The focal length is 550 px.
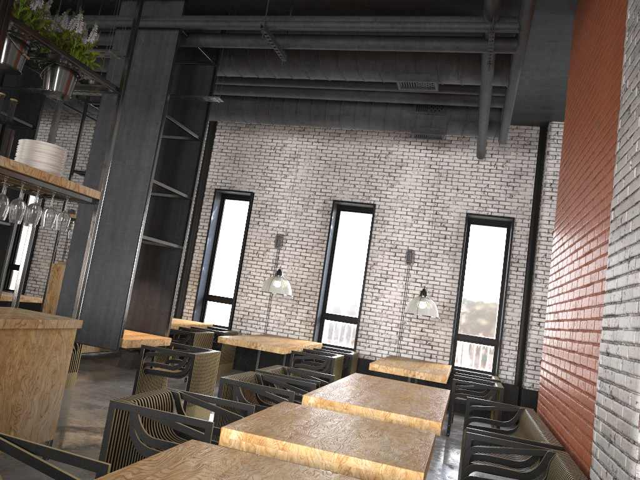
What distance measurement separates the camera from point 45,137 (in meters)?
12.3

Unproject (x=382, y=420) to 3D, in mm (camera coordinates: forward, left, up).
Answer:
(3884, -436, -1343)

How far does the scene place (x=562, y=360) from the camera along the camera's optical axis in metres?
4.46

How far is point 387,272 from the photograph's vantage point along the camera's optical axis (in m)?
9.86

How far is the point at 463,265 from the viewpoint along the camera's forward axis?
9.75 metres

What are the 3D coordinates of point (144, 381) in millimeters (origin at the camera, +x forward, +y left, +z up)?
(5968, 1888, -1647)

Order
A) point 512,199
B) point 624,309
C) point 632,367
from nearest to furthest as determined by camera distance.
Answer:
point 632,367
point 624,309
point 512,199

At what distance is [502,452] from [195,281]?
8001 millimetres

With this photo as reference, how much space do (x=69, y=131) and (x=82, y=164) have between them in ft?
2.90

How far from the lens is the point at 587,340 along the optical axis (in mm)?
3630

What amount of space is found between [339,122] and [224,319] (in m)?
4.53

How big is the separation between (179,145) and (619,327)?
569cm

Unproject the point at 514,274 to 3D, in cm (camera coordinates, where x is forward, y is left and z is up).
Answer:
(930, -326, -76)

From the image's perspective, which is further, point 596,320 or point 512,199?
point 512,199

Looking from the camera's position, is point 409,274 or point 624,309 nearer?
point 624,309

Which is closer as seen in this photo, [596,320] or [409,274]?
[596,320]

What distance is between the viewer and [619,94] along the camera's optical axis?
3.51m

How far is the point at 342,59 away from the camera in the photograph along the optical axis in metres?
6.85

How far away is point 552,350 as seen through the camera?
5.03 metres

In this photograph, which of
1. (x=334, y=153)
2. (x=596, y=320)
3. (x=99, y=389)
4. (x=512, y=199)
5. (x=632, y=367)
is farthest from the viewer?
(x=334, y=153)

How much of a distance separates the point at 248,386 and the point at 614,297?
2.76 m

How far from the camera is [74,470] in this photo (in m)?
3.97

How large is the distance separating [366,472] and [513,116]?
26.3 ft
